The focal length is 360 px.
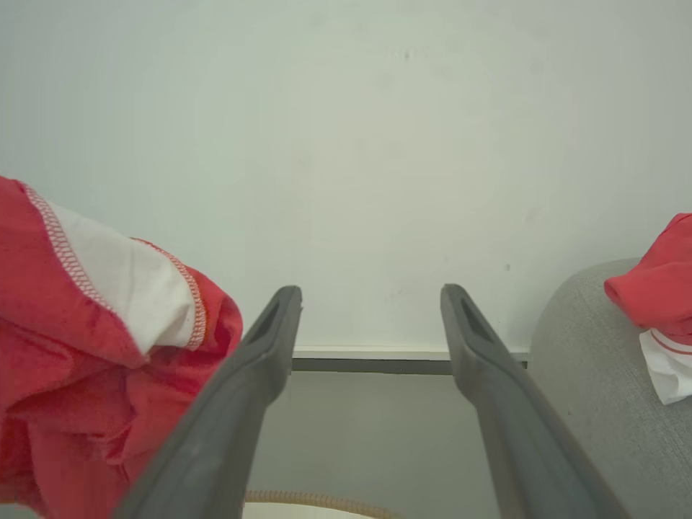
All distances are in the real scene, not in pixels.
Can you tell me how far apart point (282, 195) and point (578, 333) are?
0.493 metres

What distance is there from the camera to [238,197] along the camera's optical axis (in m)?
0.650

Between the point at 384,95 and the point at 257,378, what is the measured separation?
51.3cm

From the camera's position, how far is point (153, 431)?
17.4cm

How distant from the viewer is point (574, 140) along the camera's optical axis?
470 millimetres

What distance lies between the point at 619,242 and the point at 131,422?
640 mm

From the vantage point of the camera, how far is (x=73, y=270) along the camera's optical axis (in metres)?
0.163

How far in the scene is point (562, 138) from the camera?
0.473 metres

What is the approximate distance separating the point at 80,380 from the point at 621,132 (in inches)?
24.50

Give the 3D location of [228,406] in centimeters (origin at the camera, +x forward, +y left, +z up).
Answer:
(7.3, 2.4, -3.1)

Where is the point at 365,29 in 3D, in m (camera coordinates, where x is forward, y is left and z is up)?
(0.489, -0.027, 0.311)

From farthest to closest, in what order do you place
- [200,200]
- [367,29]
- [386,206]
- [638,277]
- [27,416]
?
[200,200] > [386,206] > [367,29] > [638,277] > [27,416]

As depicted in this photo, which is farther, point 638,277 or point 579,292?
point 579,292

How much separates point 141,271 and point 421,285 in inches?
19.94

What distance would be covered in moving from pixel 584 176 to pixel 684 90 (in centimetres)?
15.5

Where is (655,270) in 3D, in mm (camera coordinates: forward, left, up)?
(260, -258, -8)

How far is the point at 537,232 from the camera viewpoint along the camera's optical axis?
0.533m

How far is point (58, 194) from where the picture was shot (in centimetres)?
74.9

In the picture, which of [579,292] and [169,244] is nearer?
[579,292]

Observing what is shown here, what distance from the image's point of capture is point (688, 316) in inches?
8.37

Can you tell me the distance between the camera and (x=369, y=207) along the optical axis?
1.943 ft

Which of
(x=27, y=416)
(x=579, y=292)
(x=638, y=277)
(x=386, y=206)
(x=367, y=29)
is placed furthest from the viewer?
(x=386, y=206)

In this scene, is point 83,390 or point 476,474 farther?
point 476,474
